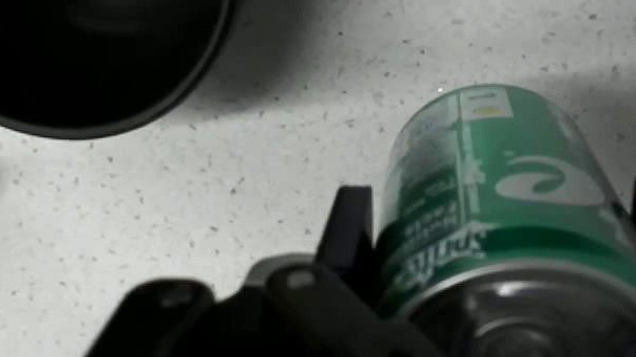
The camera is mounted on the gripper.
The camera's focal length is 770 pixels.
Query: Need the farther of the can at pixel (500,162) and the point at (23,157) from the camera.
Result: The point at (23,157)
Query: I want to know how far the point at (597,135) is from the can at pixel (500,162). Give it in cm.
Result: 13.6 cm
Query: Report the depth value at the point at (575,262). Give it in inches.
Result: 4.8 in
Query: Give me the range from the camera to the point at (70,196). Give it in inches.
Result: 12.5 in
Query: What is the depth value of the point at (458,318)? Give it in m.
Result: 0.126 m
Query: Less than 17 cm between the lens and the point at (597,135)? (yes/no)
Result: No
